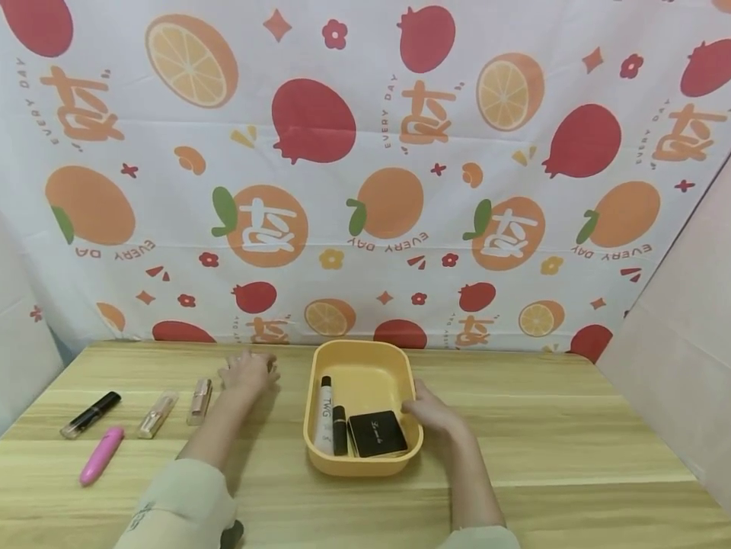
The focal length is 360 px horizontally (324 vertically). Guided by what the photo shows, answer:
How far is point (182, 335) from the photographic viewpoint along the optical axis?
674mm

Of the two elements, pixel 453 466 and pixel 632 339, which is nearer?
pixel 453 466

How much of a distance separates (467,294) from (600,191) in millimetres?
300

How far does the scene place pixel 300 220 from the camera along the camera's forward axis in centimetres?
57.8

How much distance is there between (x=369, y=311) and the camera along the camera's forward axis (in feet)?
2.283

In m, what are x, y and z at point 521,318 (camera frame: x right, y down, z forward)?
(0.327, 0.102, 0.747)

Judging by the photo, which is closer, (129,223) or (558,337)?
(129,223)

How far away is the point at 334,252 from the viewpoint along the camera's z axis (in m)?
0.619

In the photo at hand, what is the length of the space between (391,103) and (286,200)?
21.6 centimetres

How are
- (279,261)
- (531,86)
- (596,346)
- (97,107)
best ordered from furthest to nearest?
(596,346) → (279,261) → (531,86) → (97,107)

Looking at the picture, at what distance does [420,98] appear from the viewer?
1.600 ft

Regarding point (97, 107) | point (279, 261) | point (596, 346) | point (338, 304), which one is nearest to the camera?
point (97, 107)

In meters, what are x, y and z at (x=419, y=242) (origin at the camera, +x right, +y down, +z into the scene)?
(0.095, -0.062, 0.627)

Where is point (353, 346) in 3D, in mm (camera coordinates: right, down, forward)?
(-22, 140, 634)

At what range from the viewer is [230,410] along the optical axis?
0.439 meters

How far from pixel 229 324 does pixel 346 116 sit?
1.459 ft

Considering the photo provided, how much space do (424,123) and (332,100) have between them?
5.26 inches

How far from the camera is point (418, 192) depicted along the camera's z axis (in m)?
0.573

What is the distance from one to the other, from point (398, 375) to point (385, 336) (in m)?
0.123

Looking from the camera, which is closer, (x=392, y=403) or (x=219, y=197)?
(x=219, y=197)

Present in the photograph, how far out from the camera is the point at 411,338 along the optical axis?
0.746 m

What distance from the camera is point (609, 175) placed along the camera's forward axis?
0.587 m

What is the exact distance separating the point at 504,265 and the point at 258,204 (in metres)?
0.453
